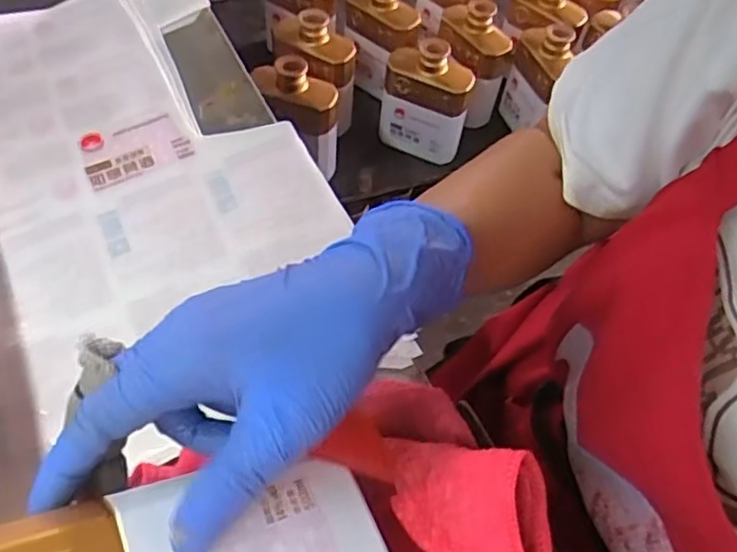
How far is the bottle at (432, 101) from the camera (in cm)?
88.8
